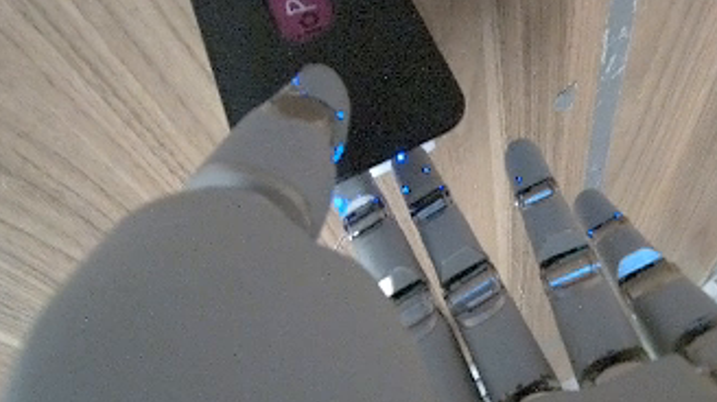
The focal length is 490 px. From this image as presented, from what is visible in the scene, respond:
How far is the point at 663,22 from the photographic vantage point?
0.26 m

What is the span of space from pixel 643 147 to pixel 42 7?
34.8 cm

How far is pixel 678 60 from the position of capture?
0.29 metres

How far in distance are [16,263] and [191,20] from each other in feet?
0.45

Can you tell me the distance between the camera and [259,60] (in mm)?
162

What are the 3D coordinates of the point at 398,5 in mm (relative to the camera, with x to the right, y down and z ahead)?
(15, -55, 161)

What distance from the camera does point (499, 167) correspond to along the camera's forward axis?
310 mm

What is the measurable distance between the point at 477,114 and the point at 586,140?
10.0 centimetres

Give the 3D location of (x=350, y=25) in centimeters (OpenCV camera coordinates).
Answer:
(0.0, -4.9, 16.2)

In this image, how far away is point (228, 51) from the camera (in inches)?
6.55

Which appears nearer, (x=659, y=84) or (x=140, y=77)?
(x=140, y=77)

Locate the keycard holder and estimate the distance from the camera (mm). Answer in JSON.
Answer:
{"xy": [326, 27], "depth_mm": 163}

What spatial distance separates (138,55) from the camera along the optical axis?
0.21m

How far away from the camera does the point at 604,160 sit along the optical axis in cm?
33.9

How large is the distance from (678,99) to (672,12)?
0.08 m

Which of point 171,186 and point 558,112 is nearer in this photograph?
point 171,186

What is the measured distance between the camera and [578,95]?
0.933 feet
